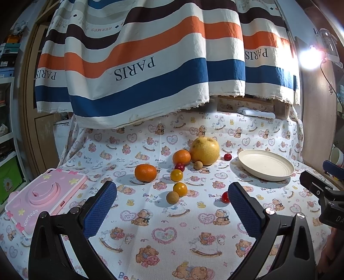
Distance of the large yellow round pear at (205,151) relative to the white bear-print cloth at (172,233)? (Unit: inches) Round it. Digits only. 9
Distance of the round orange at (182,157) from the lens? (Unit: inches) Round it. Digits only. 14
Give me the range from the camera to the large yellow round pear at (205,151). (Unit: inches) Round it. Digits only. 14
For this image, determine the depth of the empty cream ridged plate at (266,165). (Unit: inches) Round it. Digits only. 13
